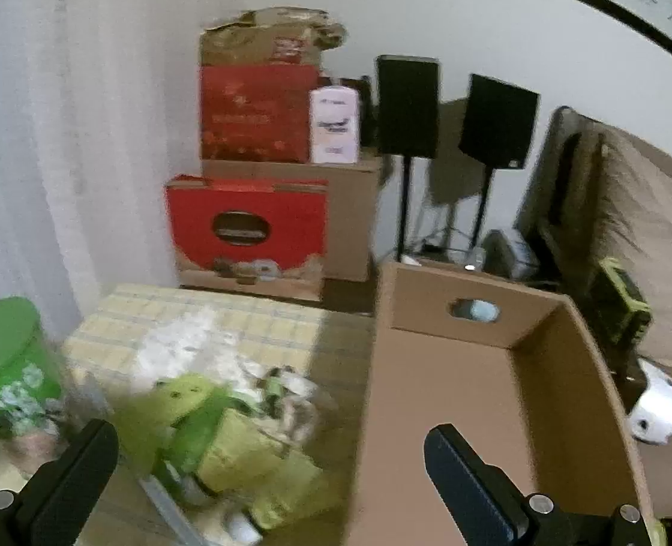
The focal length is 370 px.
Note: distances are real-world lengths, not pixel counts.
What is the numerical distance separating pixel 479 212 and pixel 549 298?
66.8 cm

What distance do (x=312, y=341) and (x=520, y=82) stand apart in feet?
3.26

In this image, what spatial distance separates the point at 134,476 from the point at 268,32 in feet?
2.47

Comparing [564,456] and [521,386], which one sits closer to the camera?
[564,456]

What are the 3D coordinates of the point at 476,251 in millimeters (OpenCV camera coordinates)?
(378, -65, 940)

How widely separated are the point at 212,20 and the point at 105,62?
0.39m

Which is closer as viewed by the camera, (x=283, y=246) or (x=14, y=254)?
(x=14, y=254)

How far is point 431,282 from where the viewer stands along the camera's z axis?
399 mm

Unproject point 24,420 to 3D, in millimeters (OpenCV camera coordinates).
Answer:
(-225, 104, 181)

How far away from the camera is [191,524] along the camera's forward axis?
0.22m

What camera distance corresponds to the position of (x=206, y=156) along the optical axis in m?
0.73

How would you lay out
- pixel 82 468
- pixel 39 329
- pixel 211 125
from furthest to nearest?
pixel 211 125 > pixel 39 329 > pixel 82 468

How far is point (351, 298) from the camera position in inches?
31.51

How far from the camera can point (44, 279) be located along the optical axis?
0.39 m

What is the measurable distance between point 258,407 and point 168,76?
60.8 cm

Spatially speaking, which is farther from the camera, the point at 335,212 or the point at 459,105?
the point at 459,105

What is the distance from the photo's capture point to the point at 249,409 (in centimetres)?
29.6

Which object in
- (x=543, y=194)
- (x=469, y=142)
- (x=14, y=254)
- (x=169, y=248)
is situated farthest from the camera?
(x=543, y=194)

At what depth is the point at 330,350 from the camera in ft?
1.34

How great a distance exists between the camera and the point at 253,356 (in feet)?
1.27

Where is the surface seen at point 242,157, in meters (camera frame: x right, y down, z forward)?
(-0.187, -0.244, 0.726)

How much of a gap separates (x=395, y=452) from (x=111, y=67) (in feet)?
1.92

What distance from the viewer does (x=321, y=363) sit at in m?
0.39
